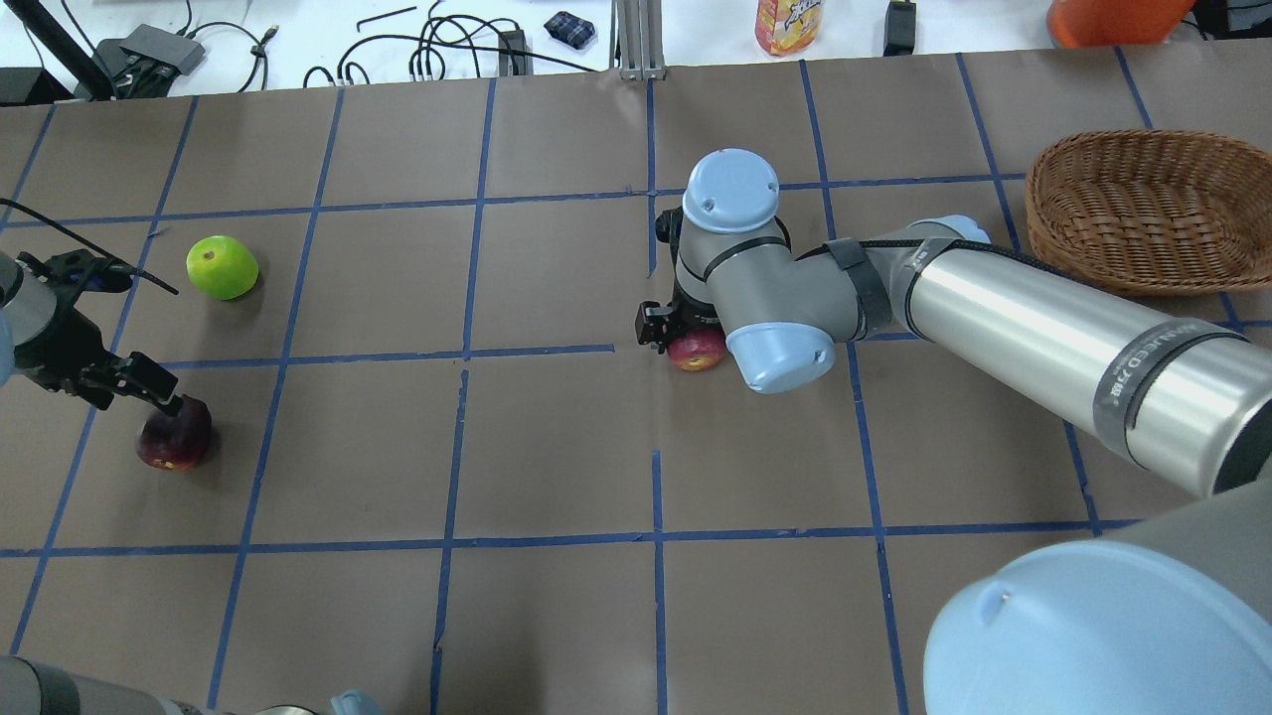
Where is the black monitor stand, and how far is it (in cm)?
(18, 85), 116.2 cm
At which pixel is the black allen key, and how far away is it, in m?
(402, 11), 1.285 m
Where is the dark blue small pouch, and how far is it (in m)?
(573, 32), 1.208 m
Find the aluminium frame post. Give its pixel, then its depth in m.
(640, 22), 0.976 m
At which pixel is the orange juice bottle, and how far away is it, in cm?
(781, 27), 116.2 cm
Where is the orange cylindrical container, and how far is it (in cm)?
(1072, 23), 110.5 cm
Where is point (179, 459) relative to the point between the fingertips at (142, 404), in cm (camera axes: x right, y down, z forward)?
3.3, 6.5, 1.4
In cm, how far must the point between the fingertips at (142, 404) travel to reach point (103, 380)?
8.6
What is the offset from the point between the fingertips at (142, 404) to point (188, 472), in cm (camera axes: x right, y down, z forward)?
2.4, 8.5, 4.4
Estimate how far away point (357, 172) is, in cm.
103.4
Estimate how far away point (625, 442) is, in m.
0.83
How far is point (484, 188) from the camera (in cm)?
100.0
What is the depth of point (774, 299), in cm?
53.8
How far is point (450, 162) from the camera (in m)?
1.03
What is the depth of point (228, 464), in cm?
85.2
